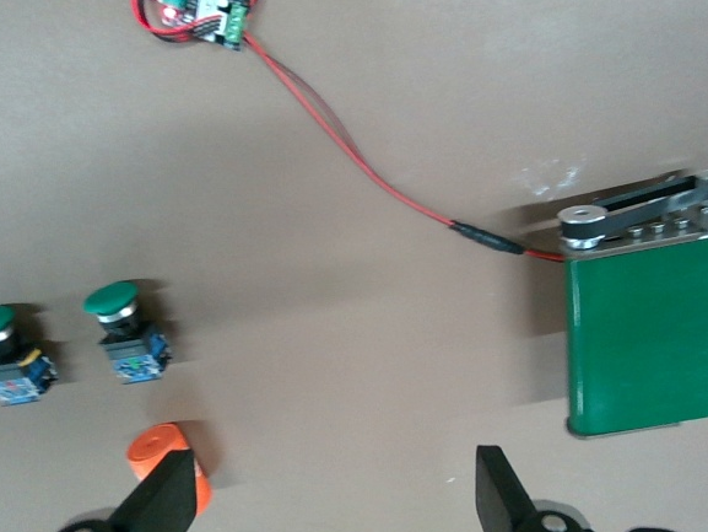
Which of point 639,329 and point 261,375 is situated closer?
point 639,329

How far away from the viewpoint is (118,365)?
379mm

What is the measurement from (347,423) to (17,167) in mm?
330

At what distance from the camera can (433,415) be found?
43.2 cm

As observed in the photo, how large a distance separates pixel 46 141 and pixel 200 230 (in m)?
0.12

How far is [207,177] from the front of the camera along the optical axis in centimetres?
34.6

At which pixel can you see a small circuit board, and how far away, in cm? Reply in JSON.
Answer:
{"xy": [193, 3], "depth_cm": 29.3}

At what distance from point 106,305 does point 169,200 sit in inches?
3.60

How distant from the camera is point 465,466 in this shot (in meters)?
0.46

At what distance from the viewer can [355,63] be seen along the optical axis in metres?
0.32

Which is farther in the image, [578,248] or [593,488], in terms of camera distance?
[593,488]

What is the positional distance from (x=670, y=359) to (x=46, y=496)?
22.67 inches

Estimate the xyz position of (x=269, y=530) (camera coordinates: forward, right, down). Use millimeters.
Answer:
(493, -89, 278)

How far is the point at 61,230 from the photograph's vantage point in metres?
0.36

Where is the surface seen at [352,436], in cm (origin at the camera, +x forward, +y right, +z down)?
(44.3, -0.1, 16.0)

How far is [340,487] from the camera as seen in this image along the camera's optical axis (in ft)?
1.54

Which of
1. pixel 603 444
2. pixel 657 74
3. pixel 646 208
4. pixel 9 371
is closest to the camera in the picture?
pixel 646 208

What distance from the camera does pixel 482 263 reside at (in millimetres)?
371
